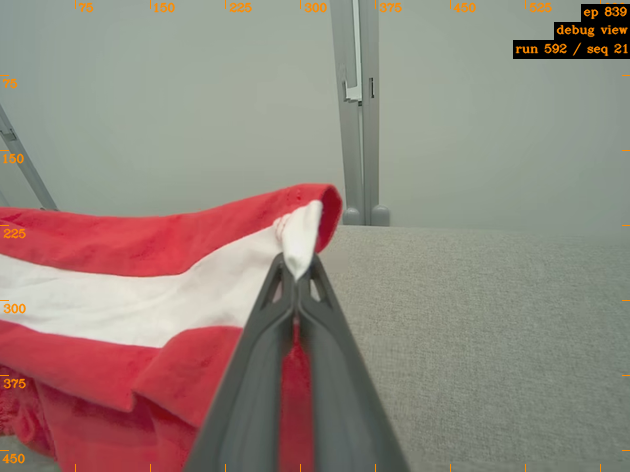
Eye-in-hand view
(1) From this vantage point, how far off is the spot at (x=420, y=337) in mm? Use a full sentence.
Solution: The estimated depth of the spot at (x=420, y=337) from the camera is 247 millimeters.
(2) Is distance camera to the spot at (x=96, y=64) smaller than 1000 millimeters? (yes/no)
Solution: Yes
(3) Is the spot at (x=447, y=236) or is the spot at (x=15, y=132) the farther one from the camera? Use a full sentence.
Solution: Given the spot at (x=447, y=236) and the spot at (x=15, y=132), the farther one from the lens is the spot at (x=15, y=132).
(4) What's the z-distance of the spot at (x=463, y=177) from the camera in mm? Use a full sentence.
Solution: The depth of the spot at (x=463, y=177) is 611 millimeters.
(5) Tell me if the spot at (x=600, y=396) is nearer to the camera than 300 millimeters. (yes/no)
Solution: Yes
